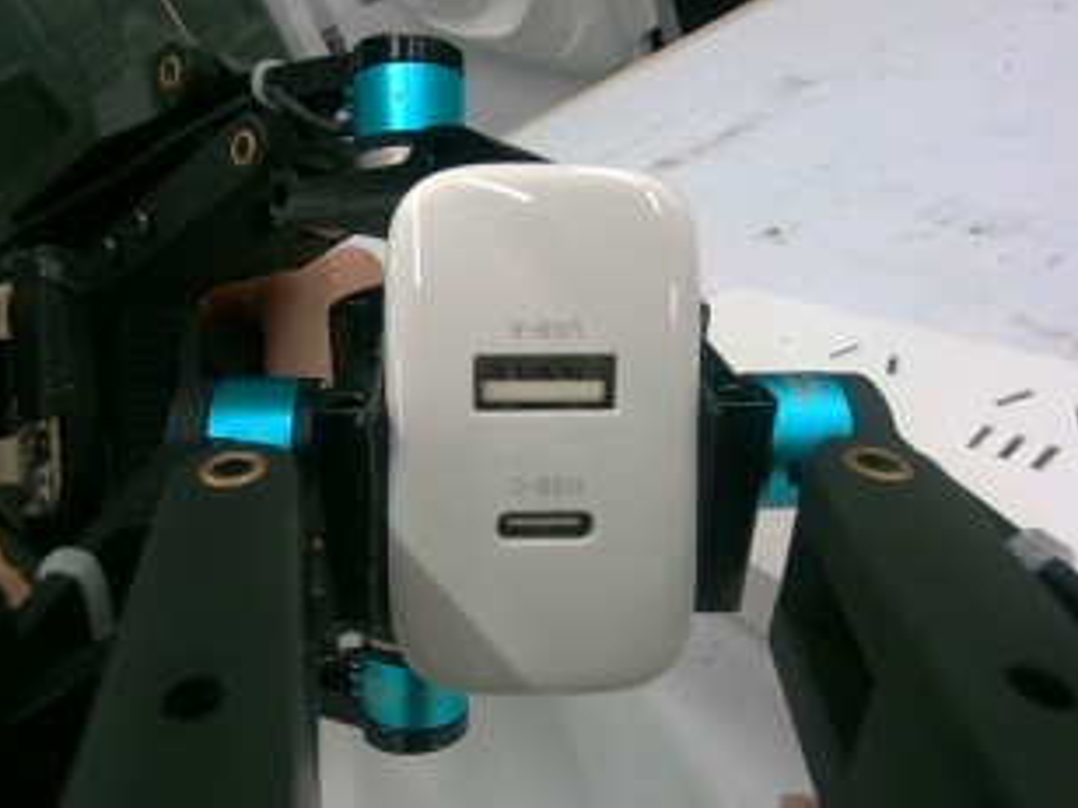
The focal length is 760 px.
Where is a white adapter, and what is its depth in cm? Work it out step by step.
Position in the image: (540, 260)
Edge pixels: (542, 166), (542, 690)
Span in pixels = 690 - 166 = 524 px
True span: about 6.0 cm
Depth = focal length * true span / span in pixels = 760 * 6.0 / 524 = 8.7 cm
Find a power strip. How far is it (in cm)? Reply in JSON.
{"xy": [1055, 431], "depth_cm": 15.8}
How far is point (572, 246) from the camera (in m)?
0.085
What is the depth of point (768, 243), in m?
0.319
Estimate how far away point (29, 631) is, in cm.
6.4
